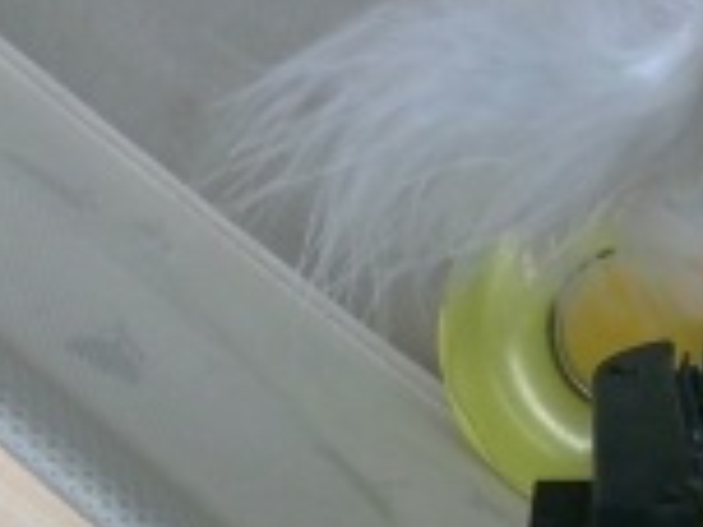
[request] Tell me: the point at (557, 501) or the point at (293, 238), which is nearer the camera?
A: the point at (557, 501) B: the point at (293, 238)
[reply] A: the point at (557, 501)
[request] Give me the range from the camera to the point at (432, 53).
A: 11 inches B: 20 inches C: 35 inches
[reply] A: 11 inches
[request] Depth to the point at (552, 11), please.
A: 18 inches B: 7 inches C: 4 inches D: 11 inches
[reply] D: 11 inches
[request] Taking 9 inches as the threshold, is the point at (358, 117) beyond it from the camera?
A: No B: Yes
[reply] B: Yes
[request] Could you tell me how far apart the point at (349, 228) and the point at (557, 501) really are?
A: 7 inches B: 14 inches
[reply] A: 7 inches
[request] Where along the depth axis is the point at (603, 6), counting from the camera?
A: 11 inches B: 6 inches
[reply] A: 11 inches
